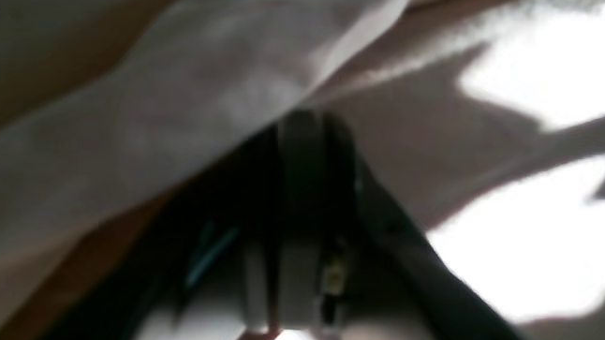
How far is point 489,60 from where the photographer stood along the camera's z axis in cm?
14.1

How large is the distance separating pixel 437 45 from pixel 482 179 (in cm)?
3.8

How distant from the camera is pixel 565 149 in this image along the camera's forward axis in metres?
0.143

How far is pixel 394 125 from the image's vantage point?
0.136 meters

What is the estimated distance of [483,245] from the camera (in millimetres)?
137

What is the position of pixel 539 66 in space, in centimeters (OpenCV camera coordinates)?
(6.6, -2.9, 14.4)

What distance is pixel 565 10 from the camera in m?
0.145

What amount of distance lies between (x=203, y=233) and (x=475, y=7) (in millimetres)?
100

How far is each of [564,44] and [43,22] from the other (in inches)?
5.49

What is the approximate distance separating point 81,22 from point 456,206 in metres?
0.107

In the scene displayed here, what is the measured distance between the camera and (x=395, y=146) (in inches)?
5.33

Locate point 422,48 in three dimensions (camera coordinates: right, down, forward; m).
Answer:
(0.032, -0.032, 0.136)

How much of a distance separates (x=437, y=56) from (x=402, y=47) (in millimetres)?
11

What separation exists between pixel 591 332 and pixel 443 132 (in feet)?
0.224

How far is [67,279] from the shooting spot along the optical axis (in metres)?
0.107

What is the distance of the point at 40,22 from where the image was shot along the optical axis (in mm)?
126

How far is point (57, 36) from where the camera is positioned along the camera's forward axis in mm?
125

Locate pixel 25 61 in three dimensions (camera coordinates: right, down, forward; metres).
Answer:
(-0.068, -0.027, 0.123)
